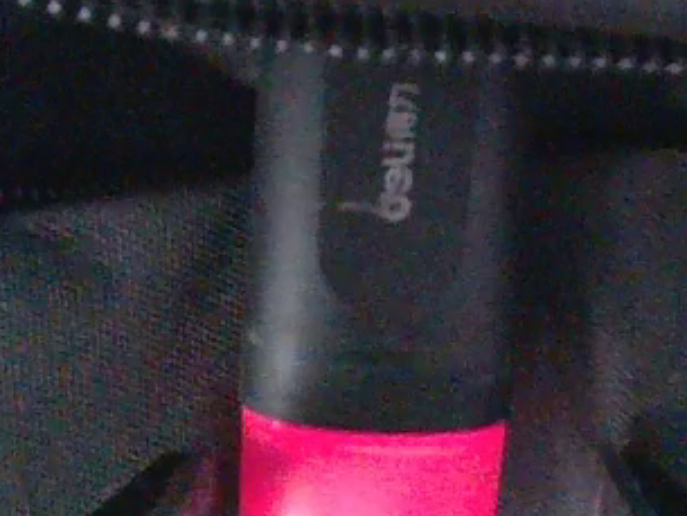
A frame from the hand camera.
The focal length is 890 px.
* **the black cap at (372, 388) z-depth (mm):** 80
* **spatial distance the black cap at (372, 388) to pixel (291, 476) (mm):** 12
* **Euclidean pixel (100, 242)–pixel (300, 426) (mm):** 28
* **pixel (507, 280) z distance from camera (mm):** 82
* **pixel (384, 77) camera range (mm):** 75
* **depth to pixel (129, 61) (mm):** 90
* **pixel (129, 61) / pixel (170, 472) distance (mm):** 41
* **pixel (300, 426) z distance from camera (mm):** 82
